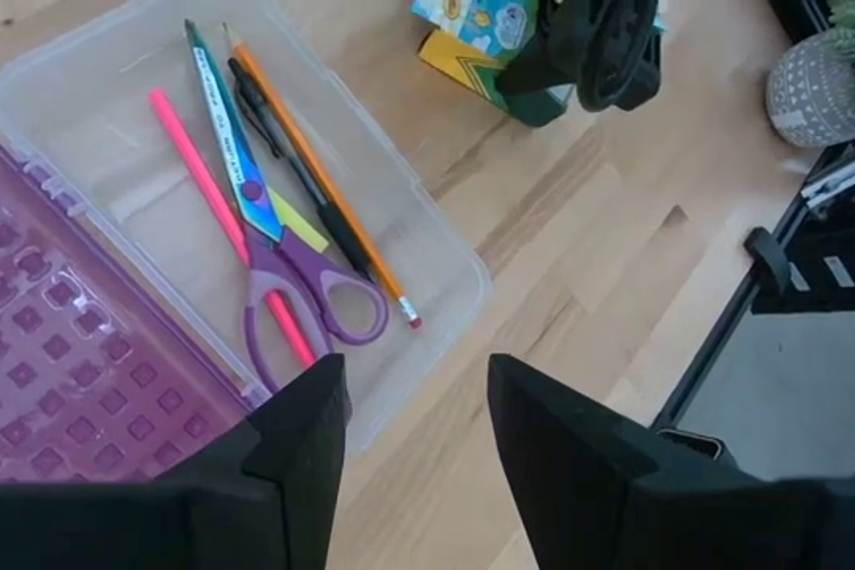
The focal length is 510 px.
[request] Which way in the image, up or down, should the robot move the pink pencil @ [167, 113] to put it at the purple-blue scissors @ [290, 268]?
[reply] down
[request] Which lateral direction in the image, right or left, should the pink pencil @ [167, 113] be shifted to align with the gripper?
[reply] right
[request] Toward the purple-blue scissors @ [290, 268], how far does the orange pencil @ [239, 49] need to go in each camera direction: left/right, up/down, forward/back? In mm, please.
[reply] 29 mm to the right, then 114 mm down, then 17 mm back
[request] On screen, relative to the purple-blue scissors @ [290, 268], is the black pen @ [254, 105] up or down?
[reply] up
